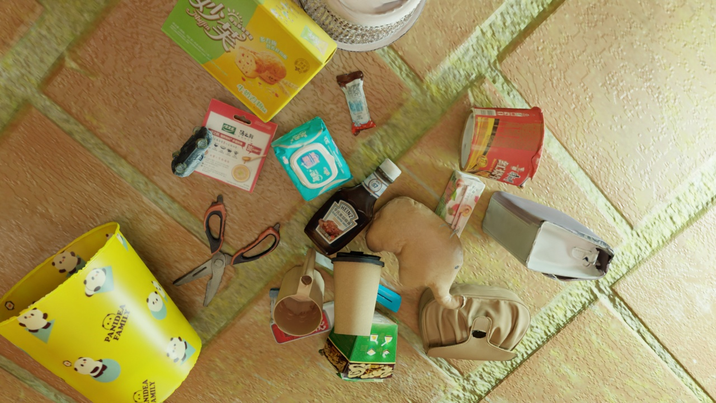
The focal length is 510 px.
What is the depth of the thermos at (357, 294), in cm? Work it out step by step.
Edge pixels: (357, 251), (357, 335)
Physical size across the view ≈ 14.3 cm
Apparent size = 335 − 251 = 84 px
Distance from the camera = focal length × physical size ÷ apparent size = 510 × 14.3 ÷ 84 = 86.8 cm
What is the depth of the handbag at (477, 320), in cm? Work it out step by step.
Edge pixels: (418, 320), (530, 320)
Physical size across the view ≈ 21.2 cm
Apparent size = 530 − 418 = 112 px
Distance from the camera = focal length × physical size ÷ apparent size = 510 × 21.2 ÷ 112 = 96.5 cm
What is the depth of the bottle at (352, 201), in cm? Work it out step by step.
Edge pixels: (315, 245), (395, 165)
Physical size across the view ≈ 19.9 cm
Apparent size = √((395 − 315)² + (245 − 165)²) = 113 px
Distance from the camera = focal length × physical size ÷ apparent size = 510 × 19.9 ÷ 113 = 89.8 cm
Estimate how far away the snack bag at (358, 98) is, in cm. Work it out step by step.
Edge pixels: (348, 73), (365, 129)
Physical size across the view ≈ 9.8 cm
Apparent size = √((365 − 348)² + (129 − 73)²) = 59 px
Distance from the camera = focal length × physical size ÷ apparent size = 510 × 9.8 ÷ 59 = 84.7 cm
